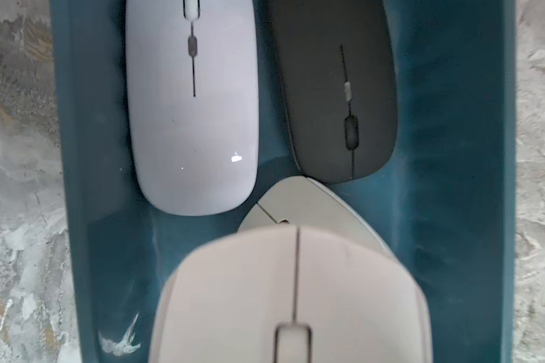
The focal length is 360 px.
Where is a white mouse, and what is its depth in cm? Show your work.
Location: (191, 33)
Edges: (126, 86), (257, 82)
Size in pixels = √((257 - 126)² + (86 - 82)²) = 131 px
Real size ≈ 5.4 cm
Depth = focal length · real size / size in pixels = 360 · 5.4 / 131 = 14.8 cm
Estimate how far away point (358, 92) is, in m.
0.166
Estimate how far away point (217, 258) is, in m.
0.074
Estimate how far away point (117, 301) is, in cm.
13.8
